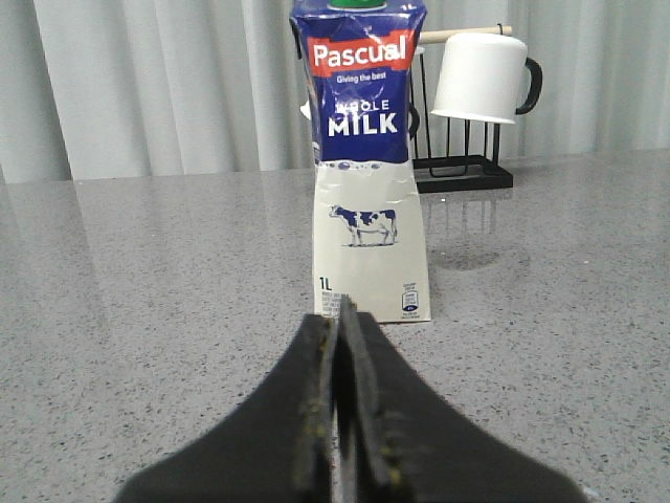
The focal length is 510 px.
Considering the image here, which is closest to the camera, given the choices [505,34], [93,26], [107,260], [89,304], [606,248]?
[89,304]

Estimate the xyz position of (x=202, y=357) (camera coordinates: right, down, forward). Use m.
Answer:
(-0.080, 0.076, 0.311)

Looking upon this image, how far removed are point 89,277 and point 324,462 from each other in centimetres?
42.9

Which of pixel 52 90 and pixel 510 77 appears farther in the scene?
pixel 52 90

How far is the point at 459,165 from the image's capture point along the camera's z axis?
72.0cm

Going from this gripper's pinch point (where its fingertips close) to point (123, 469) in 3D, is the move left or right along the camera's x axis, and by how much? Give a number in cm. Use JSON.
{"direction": "left", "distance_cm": 9.4}

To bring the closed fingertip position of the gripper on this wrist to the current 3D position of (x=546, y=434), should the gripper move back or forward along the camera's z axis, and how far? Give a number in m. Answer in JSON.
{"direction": "forward", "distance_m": 0.120}

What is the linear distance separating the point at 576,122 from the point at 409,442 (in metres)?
0.786

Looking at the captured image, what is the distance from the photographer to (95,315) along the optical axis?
1.212 feet

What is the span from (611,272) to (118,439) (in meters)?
0.346

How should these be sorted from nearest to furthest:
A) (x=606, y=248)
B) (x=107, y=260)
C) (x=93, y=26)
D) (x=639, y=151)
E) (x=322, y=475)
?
(x=322, y=475), (x=606, y=248), (x=107, y=260), (x=93, y=26), (x=639, y=151)

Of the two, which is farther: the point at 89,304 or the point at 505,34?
the point at 505,34

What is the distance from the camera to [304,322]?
110 millimetres

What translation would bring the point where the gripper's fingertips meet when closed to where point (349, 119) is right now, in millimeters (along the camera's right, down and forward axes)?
(8, -92, 160)

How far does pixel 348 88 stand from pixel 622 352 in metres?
0.212

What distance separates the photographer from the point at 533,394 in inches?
10.33

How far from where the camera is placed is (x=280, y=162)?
0.788m

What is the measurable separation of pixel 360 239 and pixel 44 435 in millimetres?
189

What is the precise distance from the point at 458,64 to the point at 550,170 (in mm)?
240

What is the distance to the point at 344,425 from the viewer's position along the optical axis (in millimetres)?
108

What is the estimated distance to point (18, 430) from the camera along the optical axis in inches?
10.21

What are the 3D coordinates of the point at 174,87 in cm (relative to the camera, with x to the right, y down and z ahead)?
(-23.2, -20.5, 74.6)

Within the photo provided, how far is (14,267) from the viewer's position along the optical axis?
0.466 meters

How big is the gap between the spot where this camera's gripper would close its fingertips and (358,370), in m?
0.031

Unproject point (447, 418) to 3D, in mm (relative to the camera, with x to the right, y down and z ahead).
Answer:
(15, 26, 71)

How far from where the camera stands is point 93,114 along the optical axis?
0.757 meters

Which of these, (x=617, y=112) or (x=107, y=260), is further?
(x=617, y=112)
